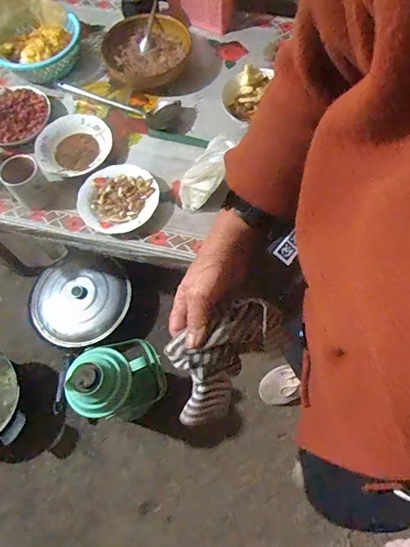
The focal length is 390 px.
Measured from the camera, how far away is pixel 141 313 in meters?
1.228

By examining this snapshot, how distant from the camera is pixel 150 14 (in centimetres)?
99.3

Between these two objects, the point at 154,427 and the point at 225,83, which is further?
the point at 154,427

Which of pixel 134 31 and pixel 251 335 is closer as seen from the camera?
pixel 251 335

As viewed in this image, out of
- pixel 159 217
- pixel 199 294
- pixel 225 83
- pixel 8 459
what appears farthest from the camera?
pixel 8 459

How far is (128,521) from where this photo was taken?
42.26 inches

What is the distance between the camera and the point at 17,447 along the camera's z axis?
114.2 cm

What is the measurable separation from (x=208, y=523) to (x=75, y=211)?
0.872m

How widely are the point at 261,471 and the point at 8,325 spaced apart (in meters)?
0.945

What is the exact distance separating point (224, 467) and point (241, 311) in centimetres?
83.3

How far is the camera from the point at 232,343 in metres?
0.434

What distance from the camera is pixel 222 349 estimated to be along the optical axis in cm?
43.0

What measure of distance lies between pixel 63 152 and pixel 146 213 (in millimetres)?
275

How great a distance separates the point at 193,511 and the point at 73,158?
960mm

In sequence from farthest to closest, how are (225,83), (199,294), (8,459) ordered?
(8,459) → (225,83) → (199,294)

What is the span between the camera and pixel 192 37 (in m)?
1.023

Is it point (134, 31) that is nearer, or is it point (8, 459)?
point (134, 31)

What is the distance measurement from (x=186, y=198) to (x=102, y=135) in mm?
279

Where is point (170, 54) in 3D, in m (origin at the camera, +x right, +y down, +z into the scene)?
(-0.088, -0.567, 1.002)

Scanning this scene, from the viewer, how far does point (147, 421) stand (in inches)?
45.15

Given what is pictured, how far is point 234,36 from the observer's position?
41.24 inches

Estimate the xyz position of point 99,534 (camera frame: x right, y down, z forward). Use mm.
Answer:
(-282, 698, 1069)

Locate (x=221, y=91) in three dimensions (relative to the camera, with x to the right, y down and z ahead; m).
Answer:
(0.041, -0.454, 0.965)
